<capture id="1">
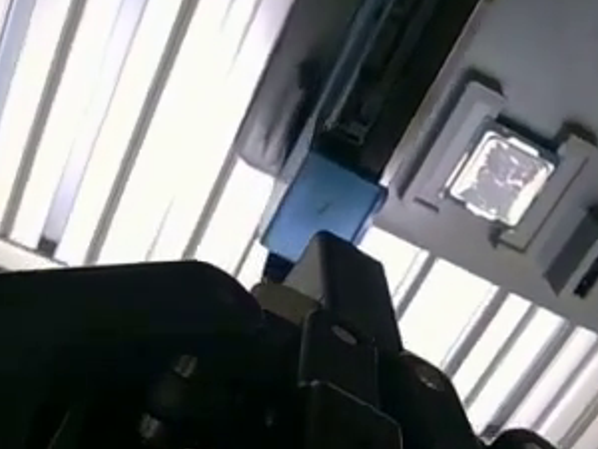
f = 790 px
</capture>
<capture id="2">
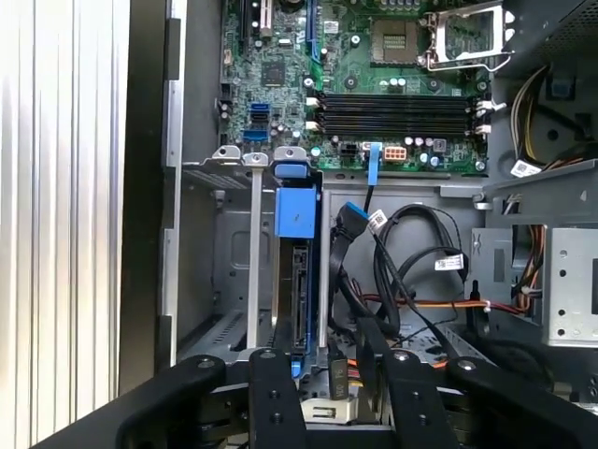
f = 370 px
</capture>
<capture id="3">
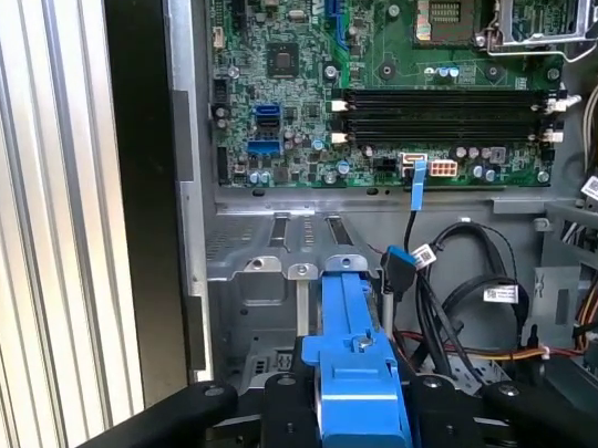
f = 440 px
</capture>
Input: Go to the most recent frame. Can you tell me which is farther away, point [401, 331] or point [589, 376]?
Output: point [401, 331]
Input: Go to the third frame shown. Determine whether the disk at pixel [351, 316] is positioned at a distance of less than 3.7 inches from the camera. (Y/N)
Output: N
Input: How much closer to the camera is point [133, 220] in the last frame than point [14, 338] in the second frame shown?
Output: 8.4 inches
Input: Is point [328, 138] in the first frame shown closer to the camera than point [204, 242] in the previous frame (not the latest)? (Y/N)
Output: Y
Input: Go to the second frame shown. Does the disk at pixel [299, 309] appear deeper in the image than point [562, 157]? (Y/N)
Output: N
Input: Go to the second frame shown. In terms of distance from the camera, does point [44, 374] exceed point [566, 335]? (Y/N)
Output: Y
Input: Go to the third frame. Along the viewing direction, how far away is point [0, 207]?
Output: ~13.1 inches
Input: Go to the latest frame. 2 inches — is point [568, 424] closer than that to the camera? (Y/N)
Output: N
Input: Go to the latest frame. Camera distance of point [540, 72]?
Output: ~11.8 inches
